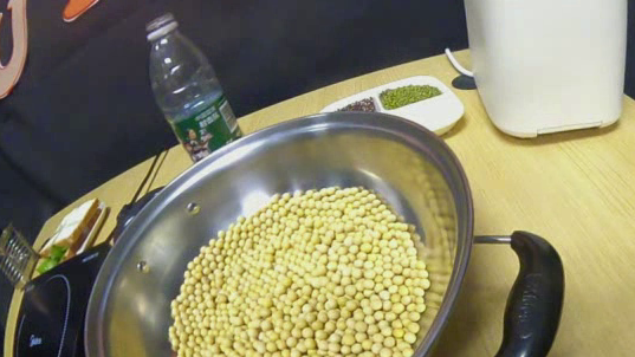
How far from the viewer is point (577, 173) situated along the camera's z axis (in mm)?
231

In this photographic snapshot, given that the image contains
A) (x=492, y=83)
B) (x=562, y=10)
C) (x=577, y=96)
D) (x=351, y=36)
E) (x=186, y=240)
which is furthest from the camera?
(x=351, y=36)

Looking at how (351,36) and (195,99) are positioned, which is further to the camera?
(351,36)

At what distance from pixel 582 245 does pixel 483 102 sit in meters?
0.209

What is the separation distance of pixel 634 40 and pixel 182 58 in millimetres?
726

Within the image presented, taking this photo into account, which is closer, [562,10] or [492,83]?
[562,10]

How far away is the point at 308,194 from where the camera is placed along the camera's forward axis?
30.9 centimetres

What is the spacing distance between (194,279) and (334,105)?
0.289 meters

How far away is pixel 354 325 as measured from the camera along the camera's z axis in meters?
0.196

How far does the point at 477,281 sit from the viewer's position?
19.7 centimetres

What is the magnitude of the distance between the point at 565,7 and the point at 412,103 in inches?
8.45

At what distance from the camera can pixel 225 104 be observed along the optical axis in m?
0.360

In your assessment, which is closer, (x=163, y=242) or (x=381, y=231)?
(x=381, y=231)

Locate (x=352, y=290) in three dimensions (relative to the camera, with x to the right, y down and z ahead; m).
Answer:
(0.018, 0.074, 0.217)

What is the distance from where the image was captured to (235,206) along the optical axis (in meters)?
0.329

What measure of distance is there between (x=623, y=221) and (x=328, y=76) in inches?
21.66

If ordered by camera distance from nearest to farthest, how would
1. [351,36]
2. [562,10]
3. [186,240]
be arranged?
[562,10], [186,240], [351,36]

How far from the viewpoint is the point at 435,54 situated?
0.609m

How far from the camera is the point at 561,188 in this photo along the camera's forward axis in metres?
0.226

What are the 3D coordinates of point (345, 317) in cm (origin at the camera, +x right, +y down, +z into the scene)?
(1.1, 8.8, 20.4)

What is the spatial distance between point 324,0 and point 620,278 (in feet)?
1.963

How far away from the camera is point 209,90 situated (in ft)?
1.118

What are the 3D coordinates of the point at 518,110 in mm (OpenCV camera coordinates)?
(153, -64, 262)
